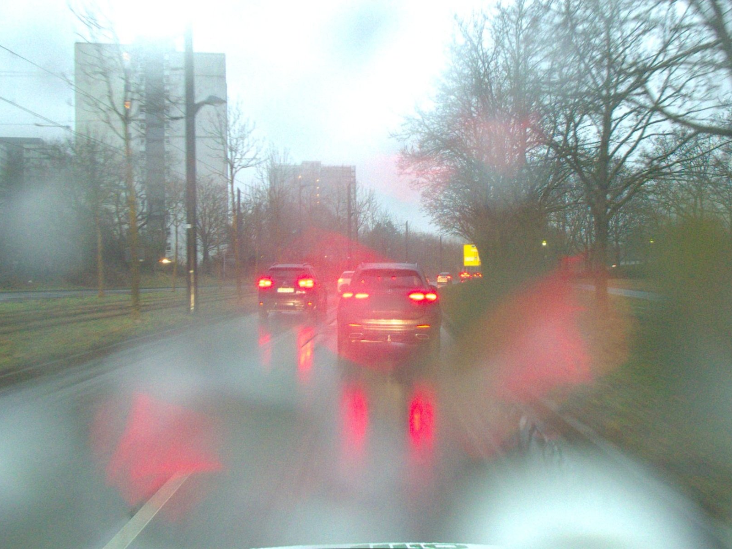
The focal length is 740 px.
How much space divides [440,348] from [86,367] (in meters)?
5.66

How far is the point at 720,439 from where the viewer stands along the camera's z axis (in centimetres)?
578

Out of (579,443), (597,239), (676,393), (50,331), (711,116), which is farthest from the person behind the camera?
(597,239)

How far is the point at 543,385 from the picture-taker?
29.4 ft

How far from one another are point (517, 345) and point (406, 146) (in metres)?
18.0

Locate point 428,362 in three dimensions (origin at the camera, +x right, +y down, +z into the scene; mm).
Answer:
(1040, 1376, 12186)

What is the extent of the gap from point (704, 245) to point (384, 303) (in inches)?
2254

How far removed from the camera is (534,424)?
7491 millimetres

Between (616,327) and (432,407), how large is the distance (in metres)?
6.28

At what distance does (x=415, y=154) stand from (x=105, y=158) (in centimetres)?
1707

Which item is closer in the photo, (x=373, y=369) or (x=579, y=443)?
(x=579, y=443)

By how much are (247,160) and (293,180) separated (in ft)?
30.7

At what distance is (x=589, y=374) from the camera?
934 cm

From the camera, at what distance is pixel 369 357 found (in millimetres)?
12278

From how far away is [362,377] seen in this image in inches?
482

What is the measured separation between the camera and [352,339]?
1225 centimetres

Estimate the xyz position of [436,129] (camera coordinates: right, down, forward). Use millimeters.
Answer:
(2798, -5511, 29317)

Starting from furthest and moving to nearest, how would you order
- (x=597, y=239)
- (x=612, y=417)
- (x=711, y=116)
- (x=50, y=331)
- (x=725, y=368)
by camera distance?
(x=597, y=239) > (x=50, y=331) > (x=711, y=116) > (x=725, y=368) > (x=612, y=417)

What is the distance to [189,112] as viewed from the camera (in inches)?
868

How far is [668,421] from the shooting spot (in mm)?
6525

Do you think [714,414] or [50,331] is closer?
[714,414]

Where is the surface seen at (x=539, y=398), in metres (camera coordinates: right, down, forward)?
(1.94, 1.32, 8.27)

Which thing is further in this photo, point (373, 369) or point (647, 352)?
point (373, 369)
